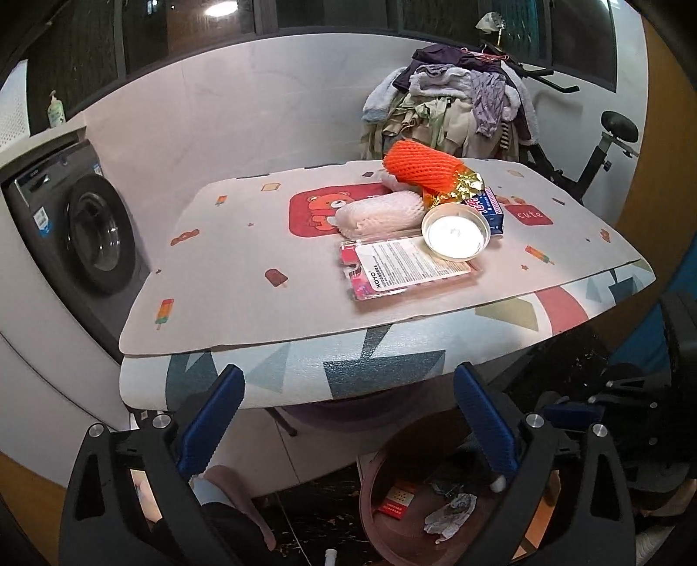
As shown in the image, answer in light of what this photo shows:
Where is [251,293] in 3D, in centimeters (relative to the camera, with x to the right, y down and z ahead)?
(-11.8, 0.5, 31.8)

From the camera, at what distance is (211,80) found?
0.764 metres

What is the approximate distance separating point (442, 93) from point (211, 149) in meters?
1.003

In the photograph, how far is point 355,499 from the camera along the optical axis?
0.504m

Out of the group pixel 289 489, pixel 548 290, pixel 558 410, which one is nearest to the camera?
pixel 558 410

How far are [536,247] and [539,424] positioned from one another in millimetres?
395

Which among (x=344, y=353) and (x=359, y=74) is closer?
(x=344, y=353)

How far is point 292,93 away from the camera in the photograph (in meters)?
0.958

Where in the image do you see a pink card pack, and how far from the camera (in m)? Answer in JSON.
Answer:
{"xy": [405, 266], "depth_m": 0.312}

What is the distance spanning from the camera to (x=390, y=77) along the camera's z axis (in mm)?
947

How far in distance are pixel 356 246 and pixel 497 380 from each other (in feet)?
2.237

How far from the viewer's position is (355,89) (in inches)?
40.95

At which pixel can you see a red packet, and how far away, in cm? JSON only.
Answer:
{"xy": [394, 507], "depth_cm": 41.3}

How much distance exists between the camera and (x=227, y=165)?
105.8 centimetres

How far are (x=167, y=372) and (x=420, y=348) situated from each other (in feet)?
0.911

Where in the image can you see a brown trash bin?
(379, 492)

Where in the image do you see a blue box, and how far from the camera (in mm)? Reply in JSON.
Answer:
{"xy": [490, 209], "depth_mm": 335}

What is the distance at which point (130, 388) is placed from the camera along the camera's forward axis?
0.228 metres

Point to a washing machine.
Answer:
[83, 235]

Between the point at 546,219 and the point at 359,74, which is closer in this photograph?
the point at 546,219

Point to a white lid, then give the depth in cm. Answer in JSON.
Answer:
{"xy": [455, 233], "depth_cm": 32.7}

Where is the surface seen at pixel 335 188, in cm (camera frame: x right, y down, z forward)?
(-2.3, -20.8, 52.5)

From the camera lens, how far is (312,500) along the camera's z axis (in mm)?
507
